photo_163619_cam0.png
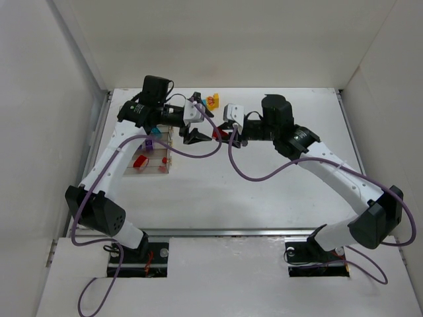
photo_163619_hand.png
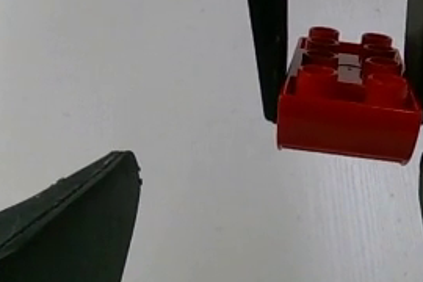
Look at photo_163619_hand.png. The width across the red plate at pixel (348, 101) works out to 3.1 centimetres.
